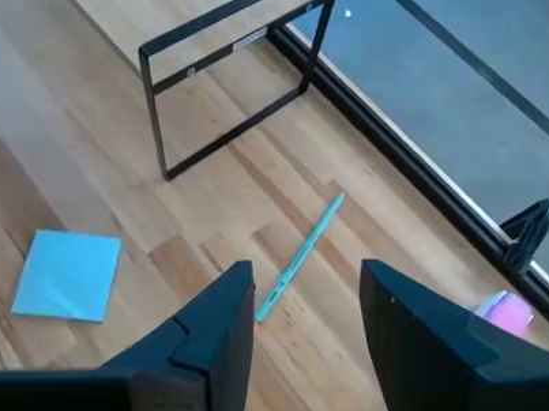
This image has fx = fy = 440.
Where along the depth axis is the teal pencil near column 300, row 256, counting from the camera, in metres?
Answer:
0.442 metres
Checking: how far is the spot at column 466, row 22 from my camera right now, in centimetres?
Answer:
211.8 centimetres
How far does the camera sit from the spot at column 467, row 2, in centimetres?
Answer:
218.8 centimetres
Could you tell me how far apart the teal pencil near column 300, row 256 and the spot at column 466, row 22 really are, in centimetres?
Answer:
211.9 centimetres
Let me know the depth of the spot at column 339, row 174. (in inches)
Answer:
19.4 inches
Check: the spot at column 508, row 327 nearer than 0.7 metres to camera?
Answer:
Yes
